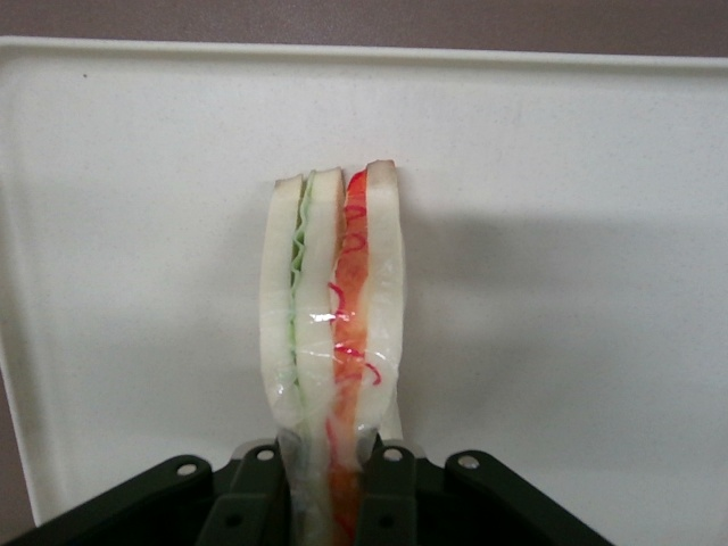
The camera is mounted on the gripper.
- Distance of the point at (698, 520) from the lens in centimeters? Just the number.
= 22.7
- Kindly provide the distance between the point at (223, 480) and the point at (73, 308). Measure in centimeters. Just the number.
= 15.3
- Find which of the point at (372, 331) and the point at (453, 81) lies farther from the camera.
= point at (453, 81)
